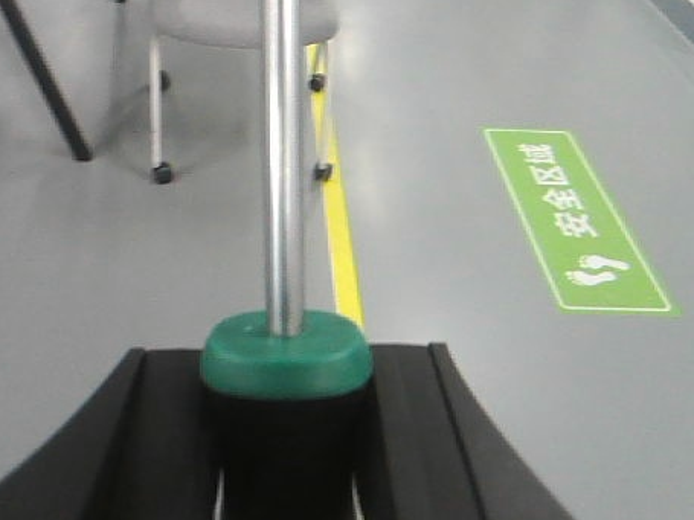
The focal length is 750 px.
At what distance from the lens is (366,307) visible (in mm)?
1687

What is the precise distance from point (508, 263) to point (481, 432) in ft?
5.910

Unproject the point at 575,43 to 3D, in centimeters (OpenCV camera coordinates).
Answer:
(83.5, -79.5, 279.6)

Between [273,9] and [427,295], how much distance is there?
65.05 inches

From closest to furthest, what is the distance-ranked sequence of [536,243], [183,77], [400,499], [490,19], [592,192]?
1. [400,499]
2. [536,243]
3. [592,192]
4. [183,77]
5. [490,19]

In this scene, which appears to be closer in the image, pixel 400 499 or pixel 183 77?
pixel 400 499

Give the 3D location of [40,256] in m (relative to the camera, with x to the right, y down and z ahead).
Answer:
(-0.704, -0.006, 1.695)

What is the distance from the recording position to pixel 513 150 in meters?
2.228

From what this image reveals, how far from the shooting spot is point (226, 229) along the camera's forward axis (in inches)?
72.19

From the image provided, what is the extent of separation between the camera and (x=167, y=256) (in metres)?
1.741

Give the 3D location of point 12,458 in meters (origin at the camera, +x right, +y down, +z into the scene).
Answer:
(-0.587, 0.349, 1.320)

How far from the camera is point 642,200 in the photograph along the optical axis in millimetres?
2113

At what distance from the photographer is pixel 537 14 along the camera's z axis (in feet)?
9.728

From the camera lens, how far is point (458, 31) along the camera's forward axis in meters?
2.792

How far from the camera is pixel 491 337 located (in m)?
1.672

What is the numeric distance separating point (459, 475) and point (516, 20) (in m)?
3.032

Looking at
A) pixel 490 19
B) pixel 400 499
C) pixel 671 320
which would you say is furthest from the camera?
pixel 490 19

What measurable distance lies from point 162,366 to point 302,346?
2.2 centimetres

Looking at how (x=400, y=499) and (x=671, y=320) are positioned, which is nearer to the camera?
(x=400, y=499)

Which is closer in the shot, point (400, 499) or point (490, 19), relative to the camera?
point (400, 499)

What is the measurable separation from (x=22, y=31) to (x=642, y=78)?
2.013 metres

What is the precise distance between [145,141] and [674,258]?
1413 mm

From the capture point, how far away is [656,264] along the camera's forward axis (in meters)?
1.921
